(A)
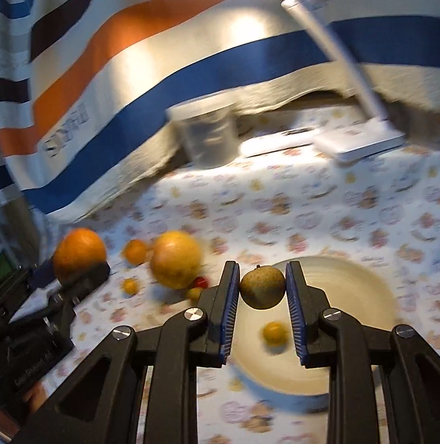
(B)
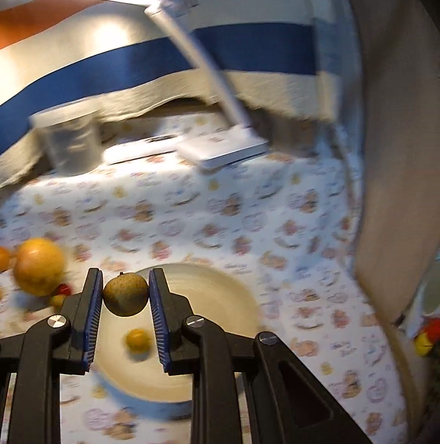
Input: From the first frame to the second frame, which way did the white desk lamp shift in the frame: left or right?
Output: left
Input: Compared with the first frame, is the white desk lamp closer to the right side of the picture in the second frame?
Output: no
